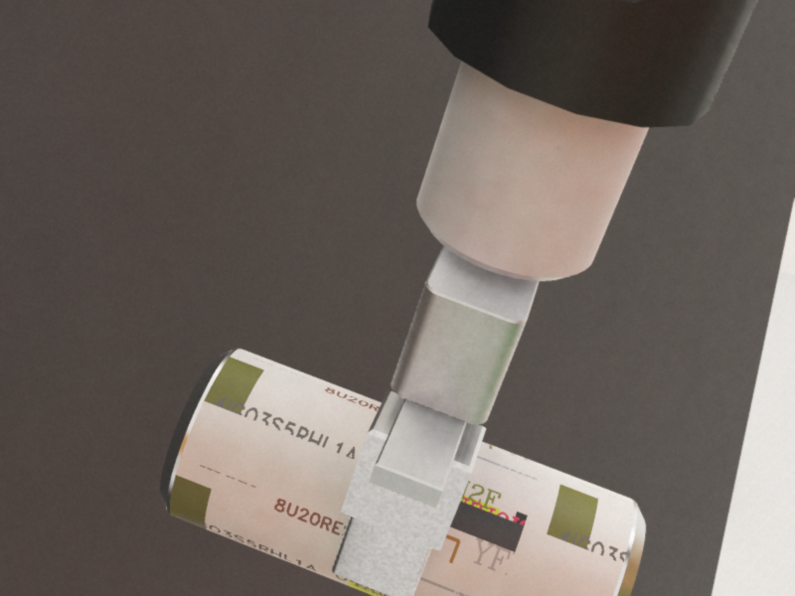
As far as I can tell, the can seen at column 298, row 463 is 33.8 cm from the camera.
As far as I can tell, the spot at column 203, row 408 is 34.2 cm from the camera.
As far as I can tell, the spot at column 542, row 112 is 27.1 cm from the camera.
As far as I can tell, the spot at column 204, row 241 is 45.0 cm from the camera.
As far as I can tell, the spot at column 172, row 419 is 46.6 cm from the camera.
As far as I can tell, the spot at column 382, row 594 is 34.9 cm from the camera.
The can seen at column 298, row 463 and the spot at column 471, row 580 are 5.7 cm apart.
From the viewpoint of this photo, the spot at column 471, row 580 is 33.5 cm away.
